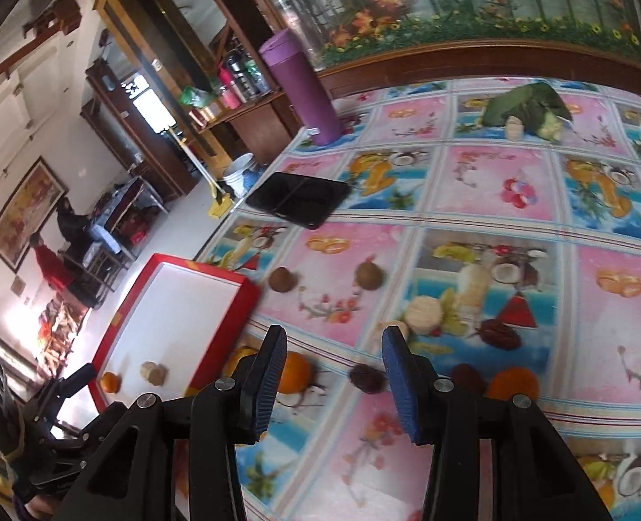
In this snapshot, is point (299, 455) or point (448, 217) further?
point (448, 217)

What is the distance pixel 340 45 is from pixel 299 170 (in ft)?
3.59

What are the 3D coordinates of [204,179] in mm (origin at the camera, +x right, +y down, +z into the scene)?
(-1621, -1120, 3423)

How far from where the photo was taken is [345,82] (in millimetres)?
1142

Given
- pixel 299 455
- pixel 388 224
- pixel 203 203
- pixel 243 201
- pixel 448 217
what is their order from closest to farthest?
pixel 299 455, pixel 448 217, pixel 388 224, pixel 243 201, pixel 203 203

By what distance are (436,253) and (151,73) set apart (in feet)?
8.02

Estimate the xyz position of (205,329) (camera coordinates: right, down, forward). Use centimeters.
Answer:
(-13.4, 7.9, 28.8)

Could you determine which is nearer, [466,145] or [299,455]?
[299,455]

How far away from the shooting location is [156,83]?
5.133 ft

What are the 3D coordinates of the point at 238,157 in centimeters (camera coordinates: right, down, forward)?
(-68.6, -85.2, 207.3)

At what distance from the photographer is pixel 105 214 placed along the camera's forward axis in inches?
105.51

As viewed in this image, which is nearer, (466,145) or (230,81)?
(466,145)

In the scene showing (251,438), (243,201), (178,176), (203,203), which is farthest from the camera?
(178,176)

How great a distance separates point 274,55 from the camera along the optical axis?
336 millimetres

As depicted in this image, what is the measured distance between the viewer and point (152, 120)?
2.91 m

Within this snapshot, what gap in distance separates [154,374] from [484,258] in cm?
35.6

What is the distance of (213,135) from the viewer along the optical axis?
186.6 cm

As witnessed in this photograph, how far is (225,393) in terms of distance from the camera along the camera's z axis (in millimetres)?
73

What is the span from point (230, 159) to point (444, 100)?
78.84 inches

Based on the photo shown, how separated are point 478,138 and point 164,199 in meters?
4.28

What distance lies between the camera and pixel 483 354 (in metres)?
0.15

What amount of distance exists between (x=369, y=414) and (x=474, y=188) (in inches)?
9.25

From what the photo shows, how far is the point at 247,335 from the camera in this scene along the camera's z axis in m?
0.26
